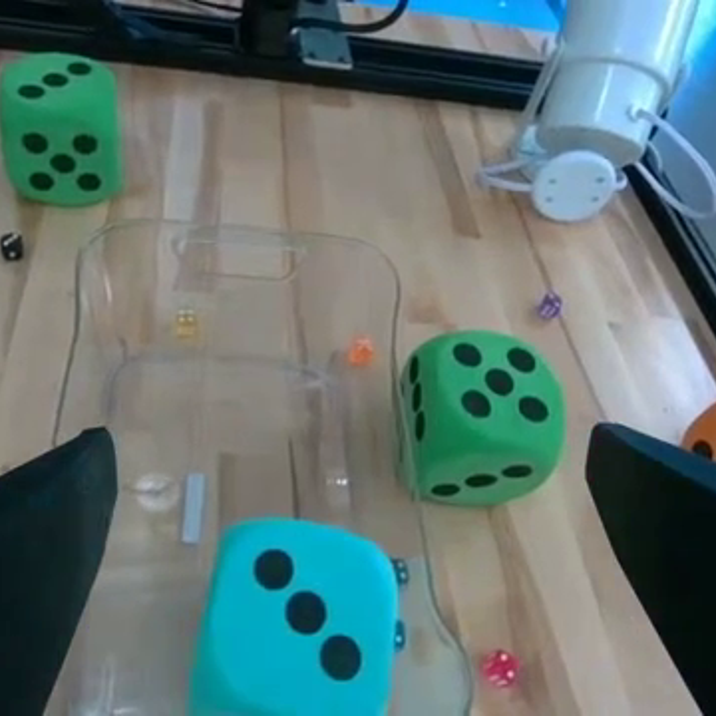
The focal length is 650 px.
Q1. If the teal die at (297, 635) and the tiny purple die at (547, 309) got mixed up and traded places, where would the teal die at (297, 635) sit relative to the tiny purple die at (547, 309) afterward, left or right?
A1. Right.

Q2. Listing them right to left as the camera sees them, which should I name first, the teal die at (297, 635) or the green die at (58, 88)?
A2. The teal die.

Q3. If the tiny red die at (500, 667) is pushed straight away from the green die at (58, 88), which way does the tiny red die at (500, 667) slide in the image, left or right?
A3. Right.

Q4. Would shifting the gripper slightly leftward, as seen by the camera, bring it nearer to the tiny purple die at (547, 309)?
A4. No.

Q5. Judging sizes from this photo as if everything were the same distance away, would you underestimate or overestimate the size of the green die at (58, 88) relative to the teal die at (297, 635)?
A5. Underestimate.

Q6. Which edge of the photo, right or left, is the tiny red die at (500, 667) farther from?
A6. Left.

